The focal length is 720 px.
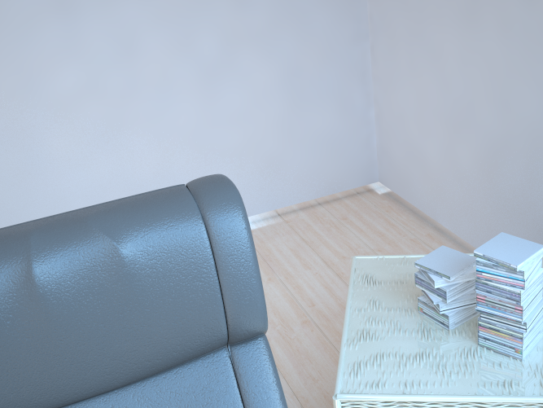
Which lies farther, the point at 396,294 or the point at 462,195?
the point at 462,195

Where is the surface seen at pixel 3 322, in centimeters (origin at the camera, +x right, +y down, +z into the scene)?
(-43, 19, 118)

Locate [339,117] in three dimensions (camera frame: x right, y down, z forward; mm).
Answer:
(374, -478, 3977)

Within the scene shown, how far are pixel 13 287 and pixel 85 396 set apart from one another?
0.78 feet

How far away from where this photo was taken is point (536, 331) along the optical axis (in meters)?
1.94

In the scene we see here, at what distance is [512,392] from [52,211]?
2505 millimetres

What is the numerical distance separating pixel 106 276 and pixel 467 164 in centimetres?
238

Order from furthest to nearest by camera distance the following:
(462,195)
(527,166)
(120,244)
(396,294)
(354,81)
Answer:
(354,81) → (462,195) → (527,166) → (396,294) → (120,244)

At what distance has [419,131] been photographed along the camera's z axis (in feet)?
11.9

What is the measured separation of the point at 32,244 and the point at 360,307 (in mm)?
1255

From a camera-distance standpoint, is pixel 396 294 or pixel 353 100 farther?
pixel 353 100

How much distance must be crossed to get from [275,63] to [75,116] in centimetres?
104

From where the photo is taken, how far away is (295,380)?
9.01ft

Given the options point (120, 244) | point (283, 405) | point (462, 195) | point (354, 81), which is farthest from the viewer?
point (354, 81)

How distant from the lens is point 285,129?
389 cm

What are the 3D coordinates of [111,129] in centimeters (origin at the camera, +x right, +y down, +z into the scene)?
(-78, -37, 356)

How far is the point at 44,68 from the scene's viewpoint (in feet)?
11.0

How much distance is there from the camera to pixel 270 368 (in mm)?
1321

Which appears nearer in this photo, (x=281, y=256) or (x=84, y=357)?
(x=84, y=357)

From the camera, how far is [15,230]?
125cm

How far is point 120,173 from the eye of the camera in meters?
3.65

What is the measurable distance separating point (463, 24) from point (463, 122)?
1.46 ft

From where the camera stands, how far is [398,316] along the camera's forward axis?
2.17m
